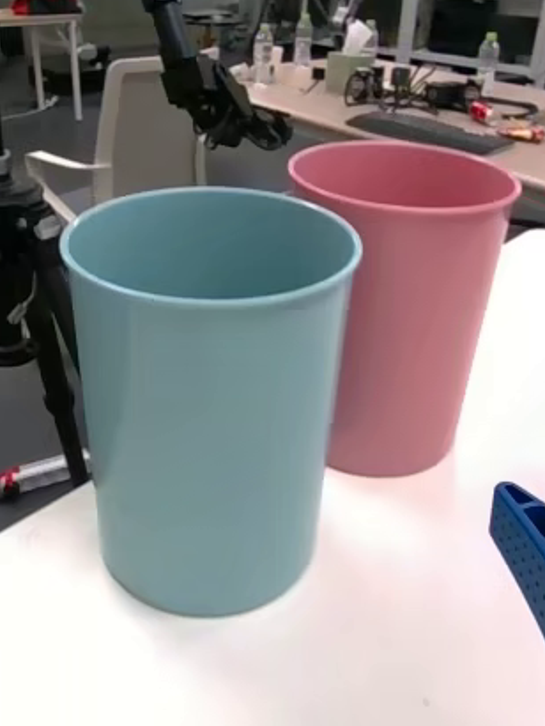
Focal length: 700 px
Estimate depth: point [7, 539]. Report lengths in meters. Roughly 0.479 m
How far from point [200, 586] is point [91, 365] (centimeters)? Roughly 15.3 cm
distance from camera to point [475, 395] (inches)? Roughly 26.0 in
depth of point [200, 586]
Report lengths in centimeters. Roughly 42.1 cm
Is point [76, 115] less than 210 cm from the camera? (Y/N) N
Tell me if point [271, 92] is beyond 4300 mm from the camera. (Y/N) N
